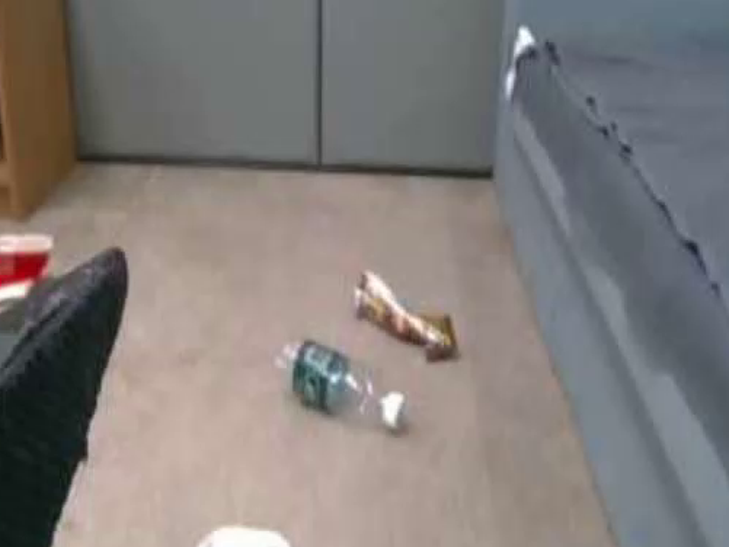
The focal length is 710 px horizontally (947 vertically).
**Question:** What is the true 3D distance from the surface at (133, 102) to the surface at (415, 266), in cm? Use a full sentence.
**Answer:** The real-world distance between the surface at (133, 102) and the surface at (415, 266) is approximately 78.2 cm.

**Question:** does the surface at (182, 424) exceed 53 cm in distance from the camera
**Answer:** Yep

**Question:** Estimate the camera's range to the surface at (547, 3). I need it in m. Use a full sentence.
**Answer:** The surface at (547, 3) lies at roughly 1.365 m from the camera.

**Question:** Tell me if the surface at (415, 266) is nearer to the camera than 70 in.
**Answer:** Yep

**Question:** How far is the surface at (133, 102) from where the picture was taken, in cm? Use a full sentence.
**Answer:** The camera is separated from the surface at (133, 102) by 163.7 cm.

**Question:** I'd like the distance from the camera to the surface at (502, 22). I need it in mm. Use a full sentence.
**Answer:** The distance between the lens and the surface at (502, 22) is 1449 mm.

